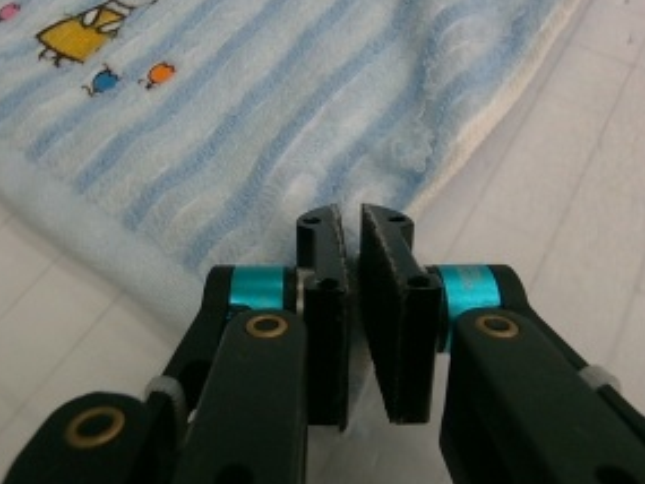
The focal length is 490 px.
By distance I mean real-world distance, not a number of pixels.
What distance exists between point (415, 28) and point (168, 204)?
92 mm

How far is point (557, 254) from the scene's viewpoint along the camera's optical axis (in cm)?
11.9

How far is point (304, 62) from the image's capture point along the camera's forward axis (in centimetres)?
14.6

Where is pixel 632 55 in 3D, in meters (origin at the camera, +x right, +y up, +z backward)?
(0.093, 0.056, -0.151)

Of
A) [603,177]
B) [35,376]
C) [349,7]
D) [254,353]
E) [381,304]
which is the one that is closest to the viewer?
[254,353]

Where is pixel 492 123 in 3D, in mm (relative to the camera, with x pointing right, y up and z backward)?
(46, 32, -135)

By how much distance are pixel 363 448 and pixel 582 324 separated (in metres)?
0.056

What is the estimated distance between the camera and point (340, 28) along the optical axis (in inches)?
6.02

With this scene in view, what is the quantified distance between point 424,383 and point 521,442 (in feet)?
0.089

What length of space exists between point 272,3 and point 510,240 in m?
0.106

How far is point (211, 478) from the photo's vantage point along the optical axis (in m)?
0.044

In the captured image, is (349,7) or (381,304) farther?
(349,7)

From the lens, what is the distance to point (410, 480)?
96mm

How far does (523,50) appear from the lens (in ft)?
0.480

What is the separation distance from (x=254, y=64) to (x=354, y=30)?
0.034 metres

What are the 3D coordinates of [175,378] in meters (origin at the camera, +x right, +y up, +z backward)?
(-0.019, -0.018, -0.064)

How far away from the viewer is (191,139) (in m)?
0.133

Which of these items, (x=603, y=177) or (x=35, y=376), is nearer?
(x=35, y=376)

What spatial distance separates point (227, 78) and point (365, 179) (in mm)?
56

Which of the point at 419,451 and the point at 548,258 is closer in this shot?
the point at 419,451

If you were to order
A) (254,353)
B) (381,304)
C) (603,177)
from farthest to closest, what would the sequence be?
(603,177), (381,304), (254,353)

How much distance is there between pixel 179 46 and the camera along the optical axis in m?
0.149

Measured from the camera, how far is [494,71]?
14.1 cm
